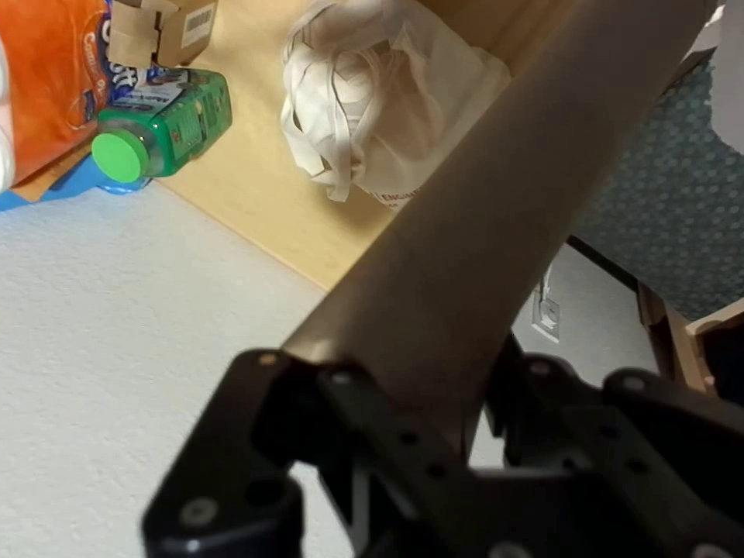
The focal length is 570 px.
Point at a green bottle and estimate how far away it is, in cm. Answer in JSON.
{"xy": [166, 121], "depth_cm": 63.5}
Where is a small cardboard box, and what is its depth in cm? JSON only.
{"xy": [160, 28], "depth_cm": 60.6}
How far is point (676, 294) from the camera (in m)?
1.128
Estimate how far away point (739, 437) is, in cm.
10.2
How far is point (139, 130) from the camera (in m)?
0.618
